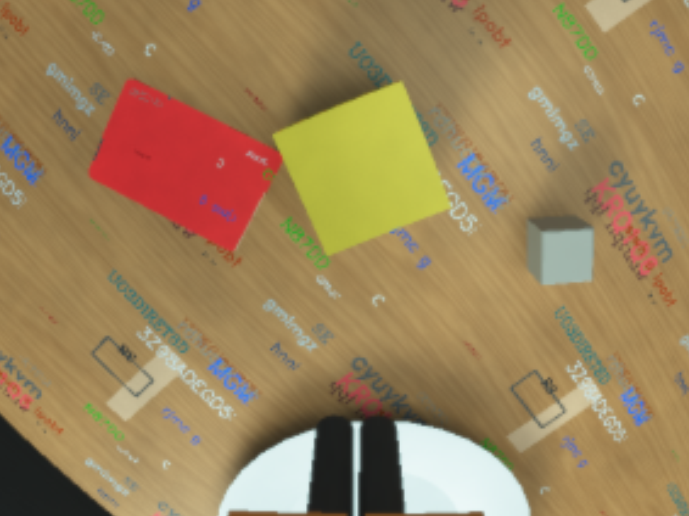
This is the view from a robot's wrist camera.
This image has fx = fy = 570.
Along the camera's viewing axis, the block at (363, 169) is 210 mm out.
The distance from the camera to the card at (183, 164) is 261 mm.
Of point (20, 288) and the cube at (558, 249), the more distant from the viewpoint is point (20, 288).
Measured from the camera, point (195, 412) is 302 mm away.
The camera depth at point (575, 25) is 237 mm.
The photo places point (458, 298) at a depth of 278 mm.
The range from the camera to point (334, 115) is 204 mm.
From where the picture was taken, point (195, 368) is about 294 mm away.
